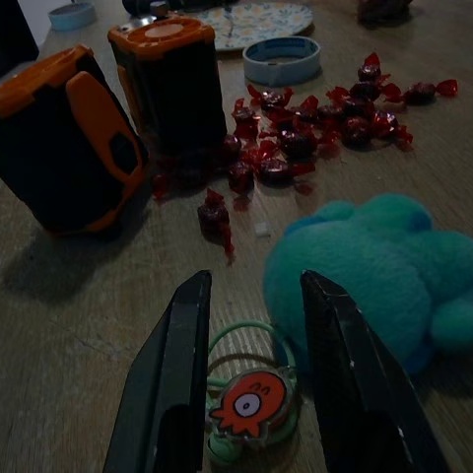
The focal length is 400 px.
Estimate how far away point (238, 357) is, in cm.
17.2
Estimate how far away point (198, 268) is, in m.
0.22
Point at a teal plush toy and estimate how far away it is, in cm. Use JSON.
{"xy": [418, 280], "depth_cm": 14.6}
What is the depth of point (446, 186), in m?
0.24
